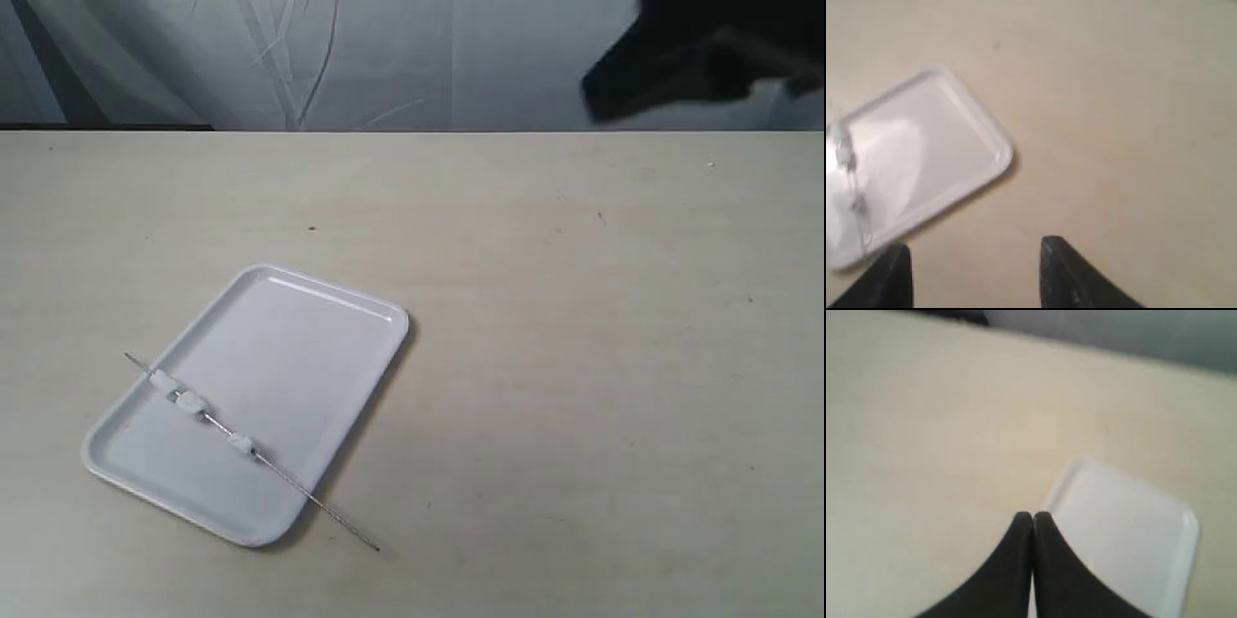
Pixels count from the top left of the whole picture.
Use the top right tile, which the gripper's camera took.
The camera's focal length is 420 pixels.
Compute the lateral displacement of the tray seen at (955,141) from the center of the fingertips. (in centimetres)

With respect to the gripper tips, the lateral displacement of the tray seen at (955,141) is 1.6 cm left.

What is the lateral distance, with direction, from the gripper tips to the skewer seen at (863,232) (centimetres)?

Measured left/right from the fingertips, the skewer seen at (863,232) sits 12.2 cm left.

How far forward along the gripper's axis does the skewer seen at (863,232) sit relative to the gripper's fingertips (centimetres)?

The forward offset of the skewer seen at (863,232) from the gripper's fingertips along the gripper's axis is 32.3 cm.

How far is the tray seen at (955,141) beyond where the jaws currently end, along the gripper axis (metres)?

The forward distance from the fingertips along the gripper's axis to the tray seen at (955,141) is 0.382 m.

